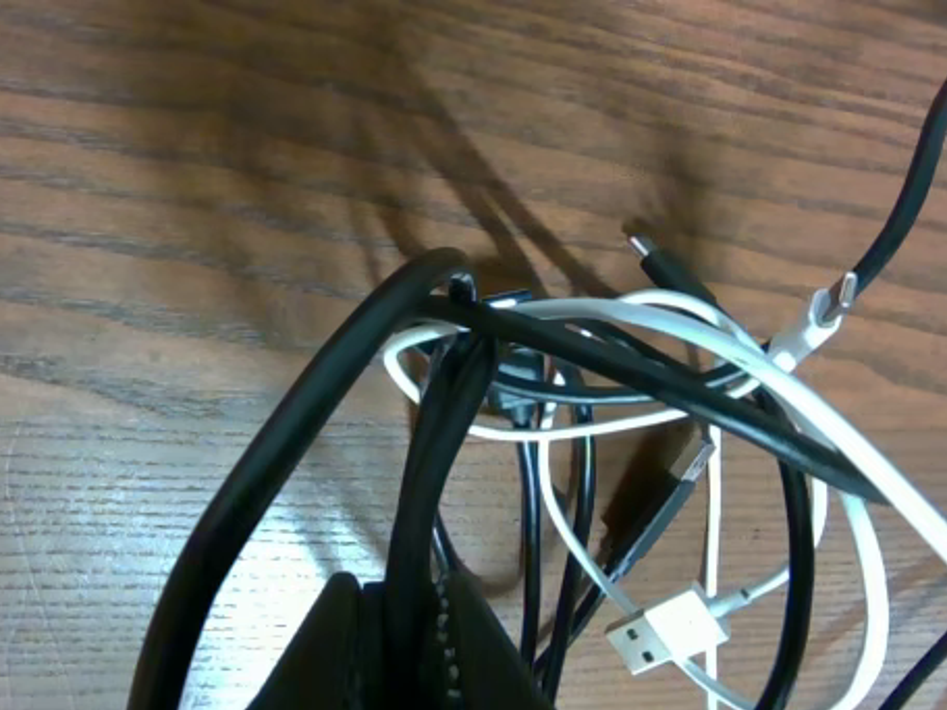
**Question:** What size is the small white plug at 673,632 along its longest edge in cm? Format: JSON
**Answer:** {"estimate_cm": 2.6}

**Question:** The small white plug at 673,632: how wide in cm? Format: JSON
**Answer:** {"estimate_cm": 1.4}

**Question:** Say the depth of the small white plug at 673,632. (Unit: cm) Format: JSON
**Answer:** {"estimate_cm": 16.6}

